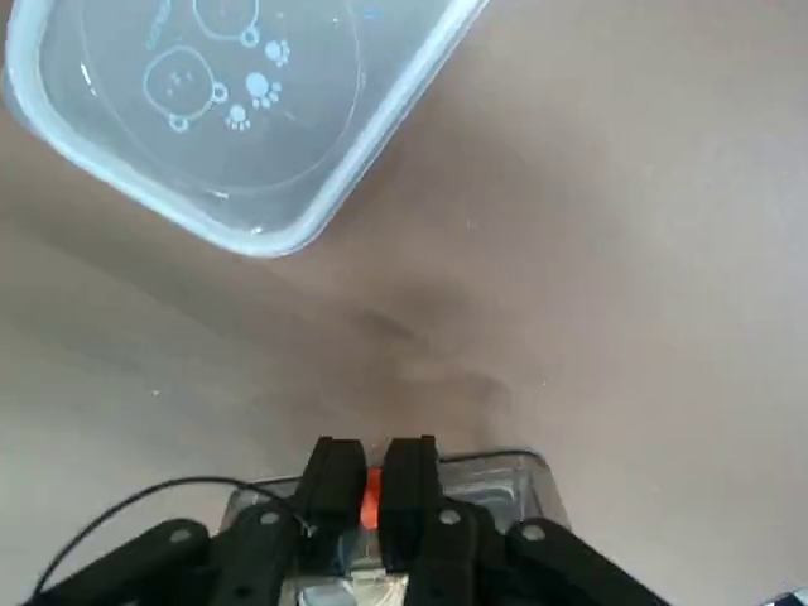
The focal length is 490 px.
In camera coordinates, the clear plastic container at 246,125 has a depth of 0.173 m.
